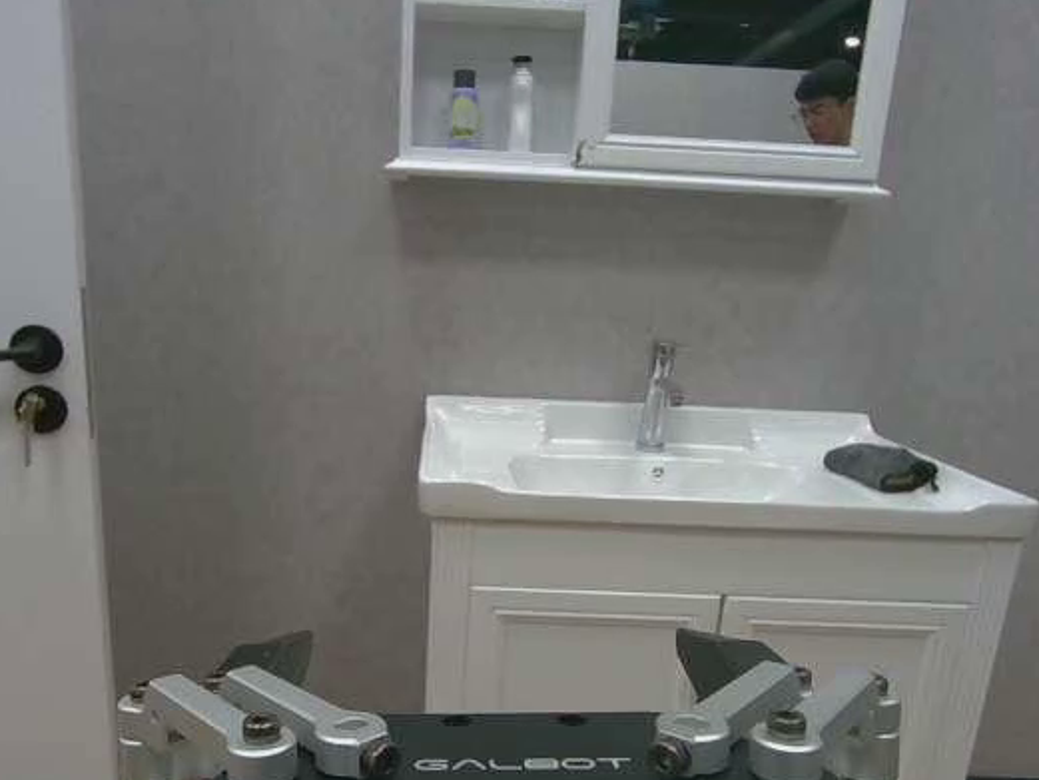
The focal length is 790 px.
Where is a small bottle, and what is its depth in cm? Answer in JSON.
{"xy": [463, 110], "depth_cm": 120.7}
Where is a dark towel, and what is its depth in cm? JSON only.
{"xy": [888, 469], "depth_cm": 114.1}
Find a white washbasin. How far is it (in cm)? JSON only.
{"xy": [513, 459], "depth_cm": 126.5}
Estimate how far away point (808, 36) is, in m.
1.181
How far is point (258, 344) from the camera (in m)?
1.361
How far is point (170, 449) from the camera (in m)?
1.403
